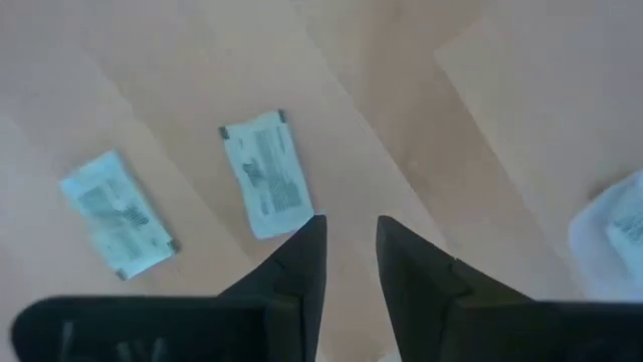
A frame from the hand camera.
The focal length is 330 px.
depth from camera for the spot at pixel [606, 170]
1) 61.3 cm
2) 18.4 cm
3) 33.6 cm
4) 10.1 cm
2) 18.4 cm

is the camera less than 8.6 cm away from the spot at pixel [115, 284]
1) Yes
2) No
2) No

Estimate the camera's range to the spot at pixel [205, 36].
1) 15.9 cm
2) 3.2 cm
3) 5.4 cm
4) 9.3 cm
1) 15.9 cm

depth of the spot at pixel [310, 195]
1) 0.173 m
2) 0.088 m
1) 0.173 m

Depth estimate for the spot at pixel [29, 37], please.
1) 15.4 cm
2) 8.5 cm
1) 15.4 cm

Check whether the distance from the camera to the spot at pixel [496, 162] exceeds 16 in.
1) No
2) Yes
1) No

